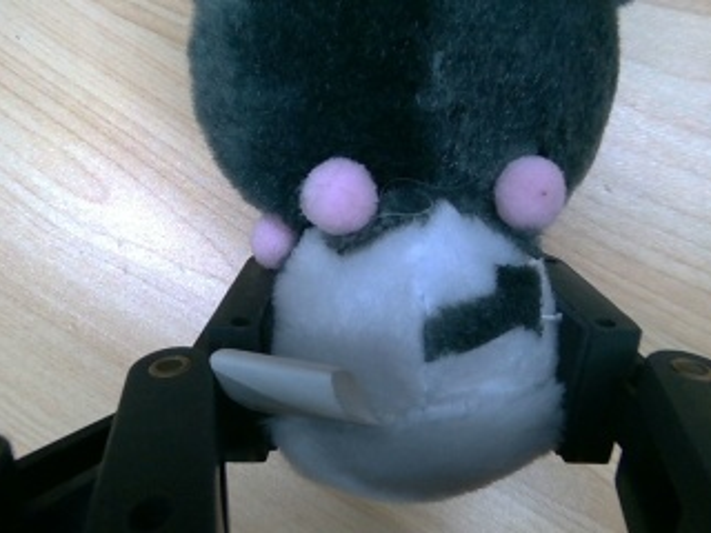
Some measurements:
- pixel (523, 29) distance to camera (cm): 6.5
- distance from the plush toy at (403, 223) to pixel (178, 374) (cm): 4.0
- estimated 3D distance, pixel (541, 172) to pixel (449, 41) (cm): 2.3
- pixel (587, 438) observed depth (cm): 7.9
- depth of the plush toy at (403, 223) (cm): 7.2
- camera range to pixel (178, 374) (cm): 7.1
